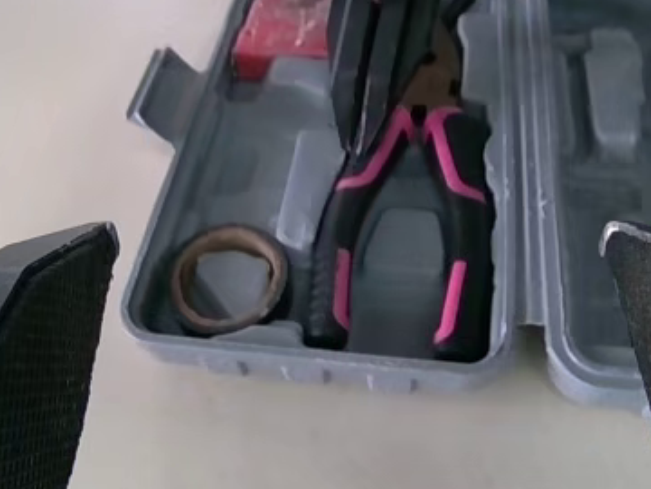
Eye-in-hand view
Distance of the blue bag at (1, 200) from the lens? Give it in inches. This photo doesn't show any blue bag.
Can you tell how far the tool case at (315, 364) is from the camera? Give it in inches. About 8.2 inches.
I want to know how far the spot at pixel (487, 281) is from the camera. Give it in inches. I'd estimate 8.8 inches.
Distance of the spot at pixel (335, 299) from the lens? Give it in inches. The depth is 8.7 inches.
